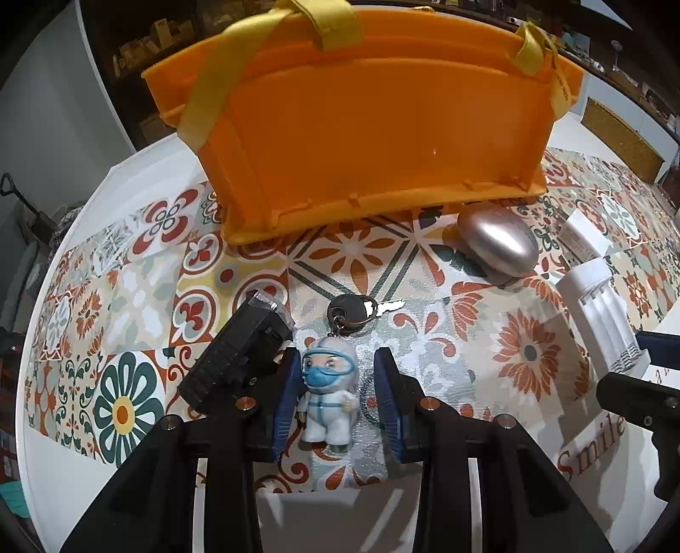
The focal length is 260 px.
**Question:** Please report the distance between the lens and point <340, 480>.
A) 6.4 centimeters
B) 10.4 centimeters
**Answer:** B

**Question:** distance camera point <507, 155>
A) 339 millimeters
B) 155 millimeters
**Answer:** B

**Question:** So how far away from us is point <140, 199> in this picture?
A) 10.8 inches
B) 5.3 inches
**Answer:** A

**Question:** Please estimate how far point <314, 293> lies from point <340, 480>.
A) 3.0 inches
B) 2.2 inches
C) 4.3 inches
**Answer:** C

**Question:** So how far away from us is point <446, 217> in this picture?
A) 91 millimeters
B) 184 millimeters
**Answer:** B

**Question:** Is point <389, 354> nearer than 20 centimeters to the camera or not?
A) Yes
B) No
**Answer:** A

